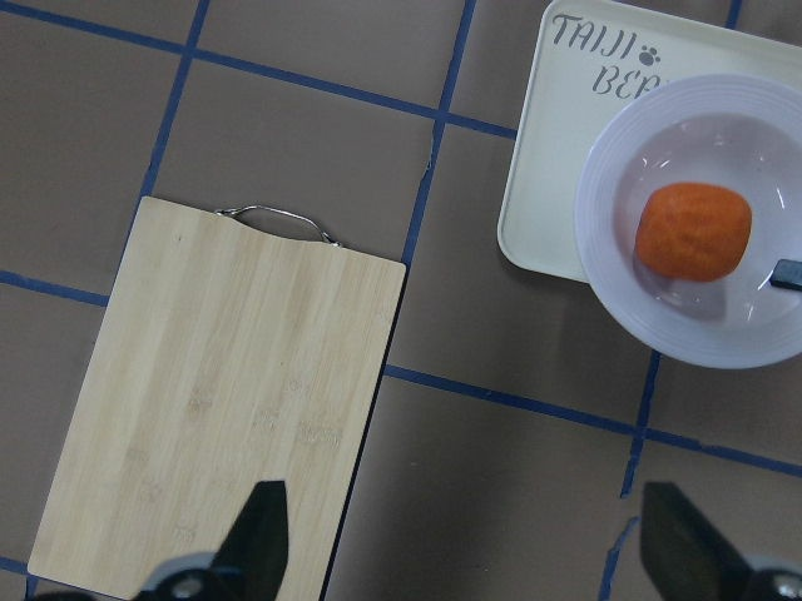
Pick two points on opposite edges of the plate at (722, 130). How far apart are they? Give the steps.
Physical span ≈ 21.0 cm
Opposite edges: (687, 78), (687, 361)
Apparent span = 361 - 78 = 283 px
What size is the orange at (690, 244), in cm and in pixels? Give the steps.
Physical span ≈ 7.0 cm
Opposite edges: (685, 278), (701, 183)
Apparent span = √((701 - 685)² + (278 - 183)²) = 96 px
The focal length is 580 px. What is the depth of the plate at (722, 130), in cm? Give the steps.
Distance from the camera = focal length × physical span / apparent span = 580 × 21.0 / 283 = 43.0 cm
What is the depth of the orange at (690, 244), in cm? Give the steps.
Distance from the camera = focal length × physical span / apparent span = 580 × 7.0 / 96 = 42.3 cm
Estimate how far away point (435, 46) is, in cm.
54.2
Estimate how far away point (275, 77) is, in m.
0.536
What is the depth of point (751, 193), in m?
0.448
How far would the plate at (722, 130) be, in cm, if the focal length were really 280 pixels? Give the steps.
Distance from the camera = focal length × physical span / apparent span = 280 × 21.0 / 283 = 20.8 cm
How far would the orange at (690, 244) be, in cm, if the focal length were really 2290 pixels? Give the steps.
Distance from the camera = focal length × physical span / apparent span = 2290 × 7.0 / 96 = 167.0 cm
